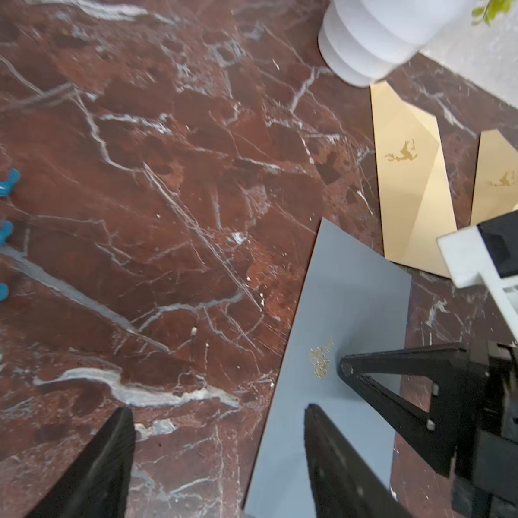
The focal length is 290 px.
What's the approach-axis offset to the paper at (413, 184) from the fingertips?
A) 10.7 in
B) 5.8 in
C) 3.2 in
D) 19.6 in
A) 10.7 in
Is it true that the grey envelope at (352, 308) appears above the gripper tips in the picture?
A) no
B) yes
B) yes
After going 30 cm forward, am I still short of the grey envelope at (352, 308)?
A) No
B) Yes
A) No
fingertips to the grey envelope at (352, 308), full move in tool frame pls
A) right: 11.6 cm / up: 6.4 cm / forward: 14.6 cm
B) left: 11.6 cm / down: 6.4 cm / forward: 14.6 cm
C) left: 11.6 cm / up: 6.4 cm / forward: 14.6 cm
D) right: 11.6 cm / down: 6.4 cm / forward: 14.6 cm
D) right: 11.6 cm / down: 6.4 cm / forward: 14.6 cm
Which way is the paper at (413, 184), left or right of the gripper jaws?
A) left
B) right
B) right
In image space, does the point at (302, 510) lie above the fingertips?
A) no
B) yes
A) no
